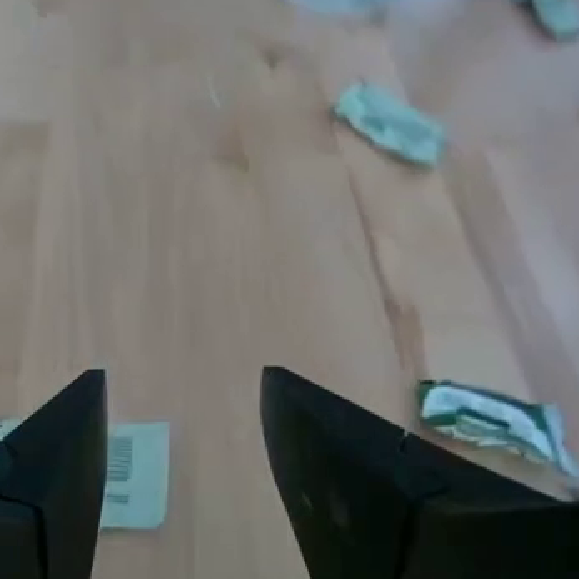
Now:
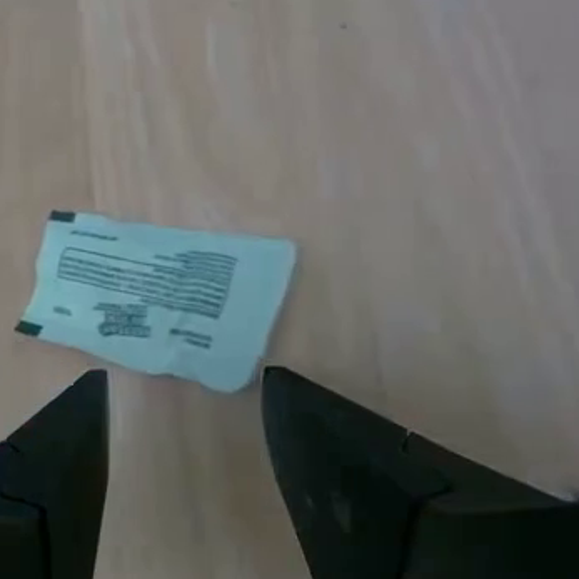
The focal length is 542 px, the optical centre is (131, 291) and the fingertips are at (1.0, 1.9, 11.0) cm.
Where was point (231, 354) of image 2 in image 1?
[145, 503]
